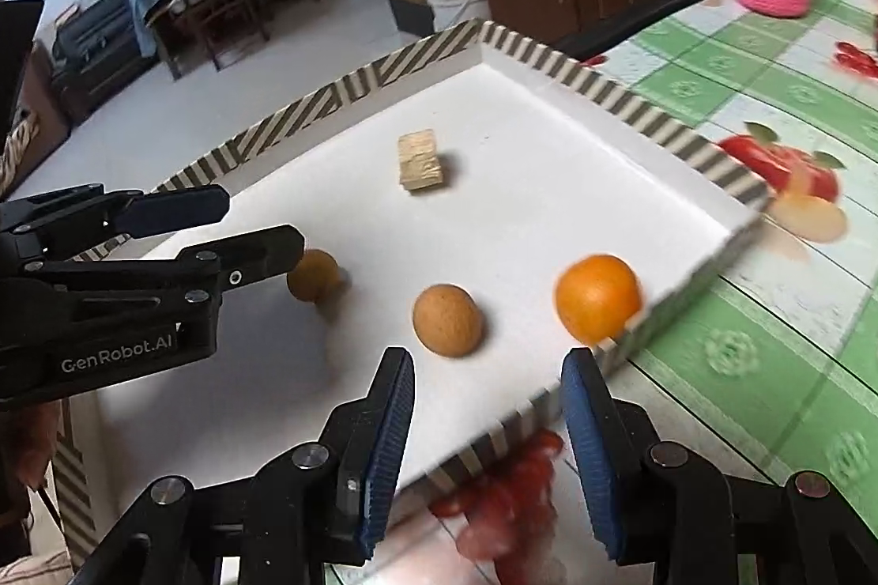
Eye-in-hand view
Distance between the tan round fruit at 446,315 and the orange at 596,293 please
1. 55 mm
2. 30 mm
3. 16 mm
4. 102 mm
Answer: 1
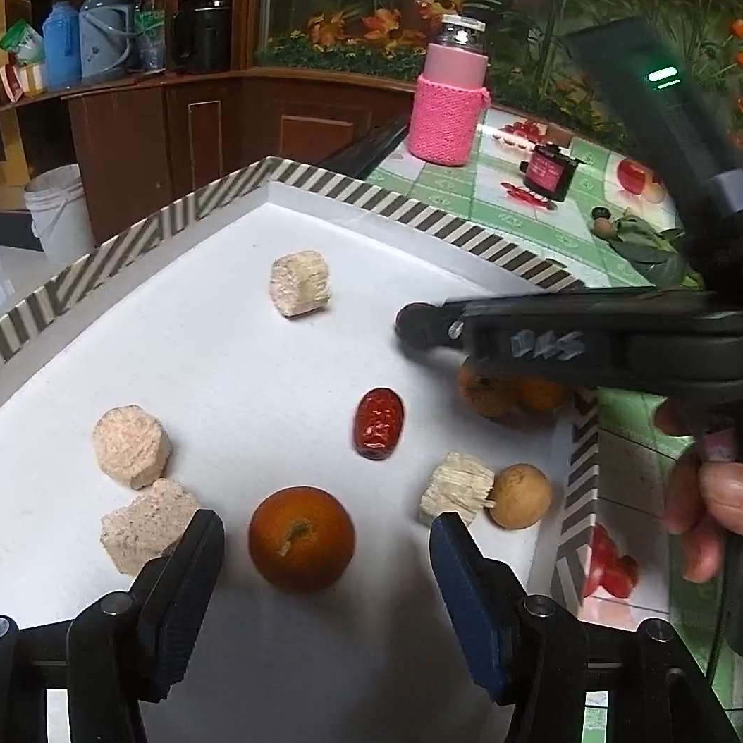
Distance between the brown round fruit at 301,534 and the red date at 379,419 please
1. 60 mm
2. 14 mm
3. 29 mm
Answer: 1
